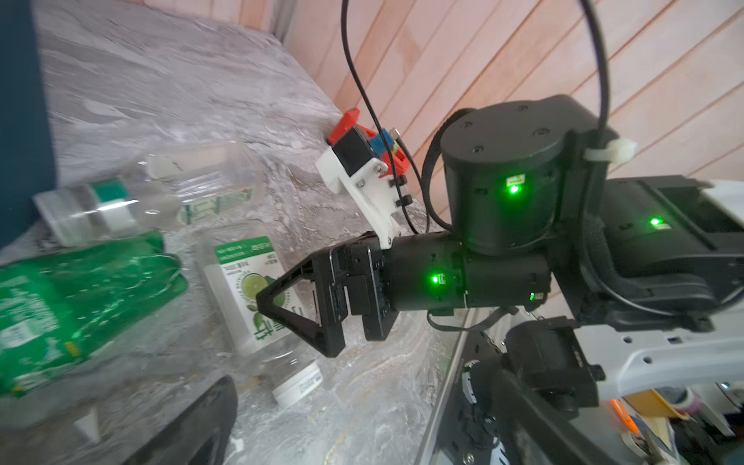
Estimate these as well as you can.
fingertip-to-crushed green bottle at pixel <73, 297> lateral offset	left: 181 millimetres
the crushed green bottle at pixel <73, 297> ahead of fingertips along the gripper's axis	72 millimetres
